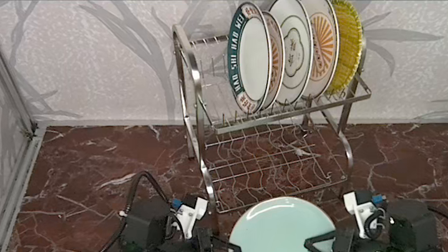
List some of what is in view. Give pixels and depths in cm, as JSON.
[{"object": "yellow green striped plate", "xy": [348, 28], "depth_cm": 85.0}, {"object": "large orange sun plate", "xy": [321, 18], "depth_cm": 84.5}, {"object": "white plate green emblem", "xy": [293, 16], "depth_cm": 84.2}]
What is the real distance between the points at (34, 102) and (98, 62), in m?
0.234
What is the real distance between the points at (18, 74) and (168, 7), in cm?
43.0
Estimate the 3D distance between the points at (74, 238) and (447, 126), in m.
1.010
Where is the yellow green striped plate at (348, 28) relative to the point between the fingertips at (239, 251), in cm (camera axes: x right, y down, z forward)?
20.2, -41.2, 0.6
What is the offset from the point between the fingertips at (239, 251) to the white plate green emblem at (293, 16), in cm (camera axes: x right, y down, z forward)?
9.9, -43.2, -0.2
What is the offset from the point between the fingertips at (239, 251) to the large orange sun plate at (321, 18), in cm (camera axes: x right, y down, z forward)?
15.2, -42.9, 0.1
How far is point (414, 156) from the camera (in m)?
1.182
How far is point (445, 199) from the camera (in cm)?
109.1
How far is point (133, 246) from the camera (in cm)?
71.3
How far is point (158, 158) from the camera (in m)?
1.175
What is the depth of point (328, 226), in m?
0.817
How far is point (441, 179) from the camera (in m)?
1.117
